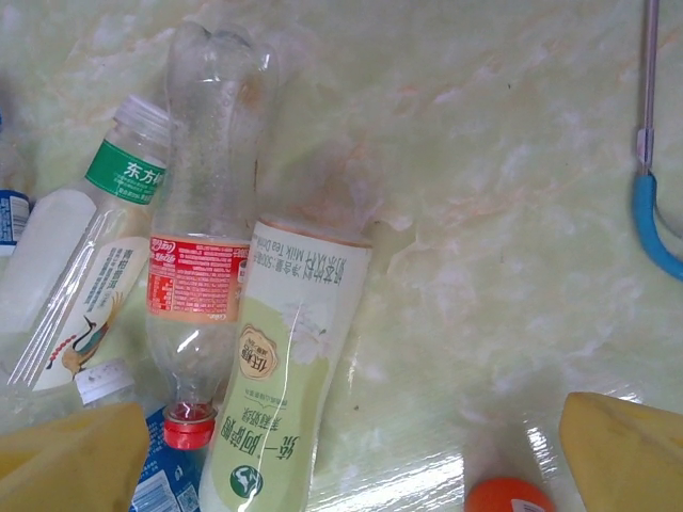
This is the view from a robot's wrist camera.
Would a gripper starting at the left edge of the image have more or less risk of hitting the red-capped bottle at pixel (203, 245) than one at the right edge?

More

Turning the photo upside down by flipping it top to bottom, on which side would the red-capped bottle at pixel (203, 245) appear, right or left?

Left

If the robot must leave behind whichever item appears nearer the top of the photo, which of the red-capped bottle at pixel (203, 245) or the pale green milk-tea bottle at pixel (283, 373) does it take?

The pale green milk-tea bottle

